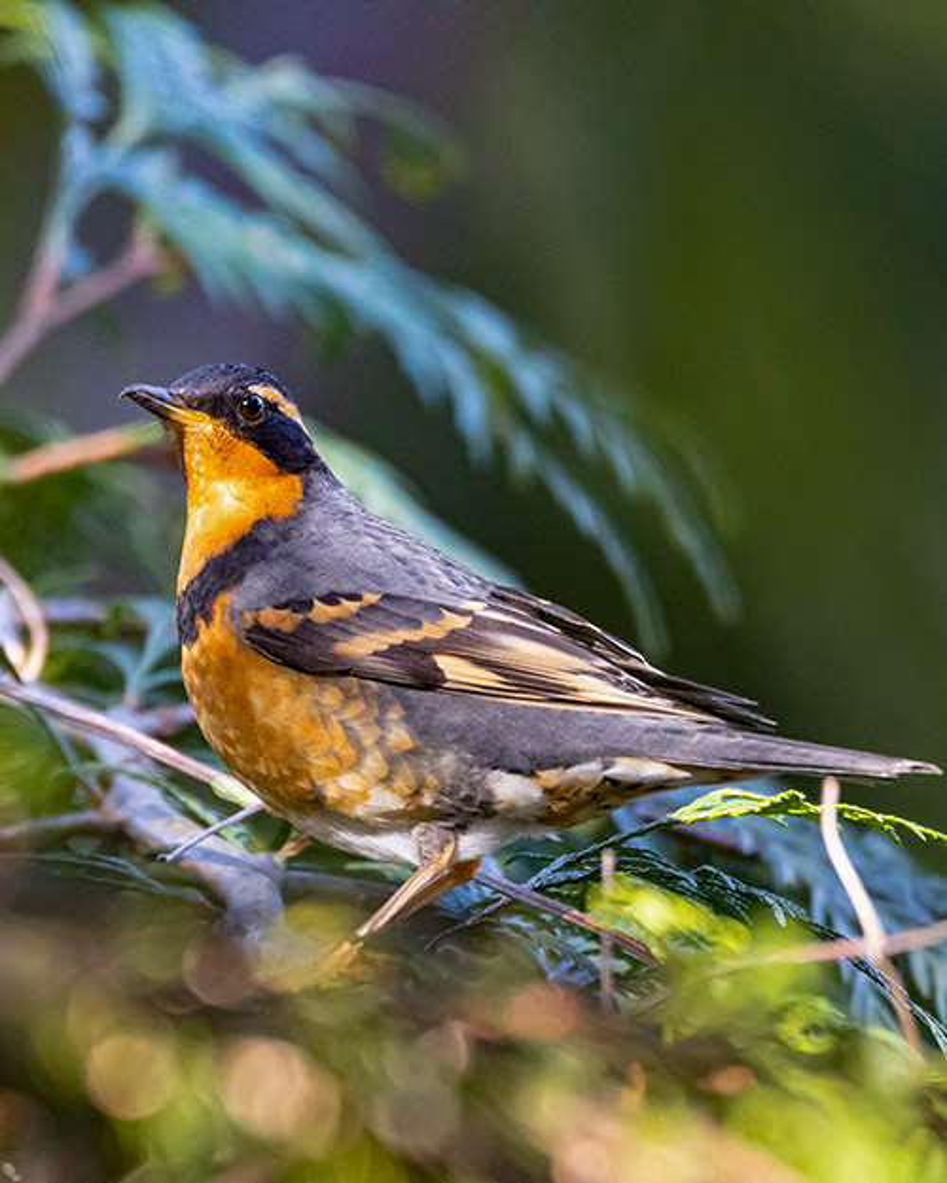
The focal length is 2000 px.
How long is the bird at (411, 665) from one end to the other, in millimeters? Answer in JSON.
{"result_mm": 246}
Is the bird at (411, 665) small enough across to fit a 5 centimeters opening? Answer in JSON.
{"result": false}
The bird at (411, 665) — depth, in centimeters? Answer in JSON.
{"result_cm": 55.1}
